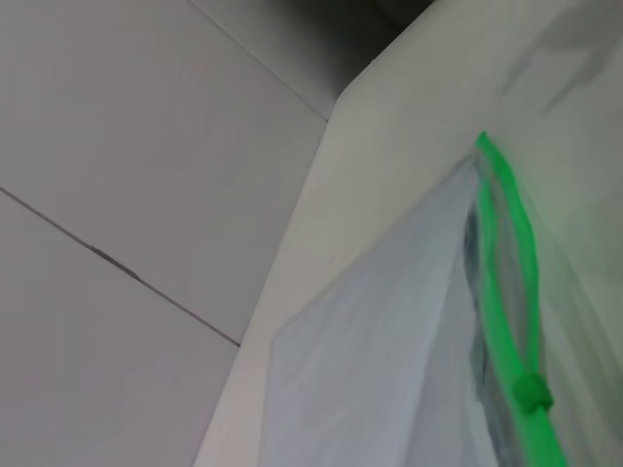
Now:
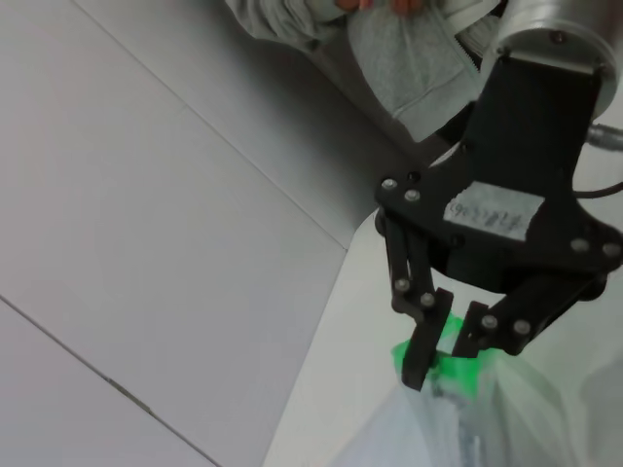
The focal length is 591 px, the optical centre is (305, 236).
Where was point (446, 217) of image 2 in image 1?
moved
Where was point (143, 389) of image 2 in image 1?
[126, 255]
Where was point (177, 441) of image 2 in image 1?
[164, 302]
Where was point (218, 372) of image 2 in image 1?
[200, 239]
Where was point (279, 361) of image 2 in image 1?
[262, 228]
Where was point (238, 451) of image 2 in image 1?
[225, 311]
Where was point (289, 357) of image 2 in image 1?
[271, 225]
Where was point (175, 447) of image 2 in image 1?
[163, 307]
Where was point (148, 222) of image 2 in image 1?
[116, 91]
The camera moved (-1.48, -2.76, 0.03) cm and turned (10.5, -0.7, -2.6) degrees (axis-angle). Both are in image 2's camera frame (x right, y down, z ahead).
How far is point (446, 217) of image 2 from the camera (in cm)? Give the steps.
Match in image 1: it moved, so can't triangulate
Estimated depth: about 23.2 cm
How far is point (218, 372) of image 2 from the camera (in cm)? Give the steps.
Match in image 1: (200, 239)
Lens distortion: small
With the camera's turn undone = (200, 239) rotated by (-10.5, 0.7, 2.6) degrees = (203, 344)
Shift in y = 344 - 372 = -28 px
Pixels from centre = 344 - 236 = 108 px
Depth = (focal length * move down - pixels from centre * move ahead) / shift = (591 * (-2.76) - 108 * 0.03) / (-28) = (-1631.16 - 3.24) / (-28) = -1634.4 / (-28) = 58.4 cm
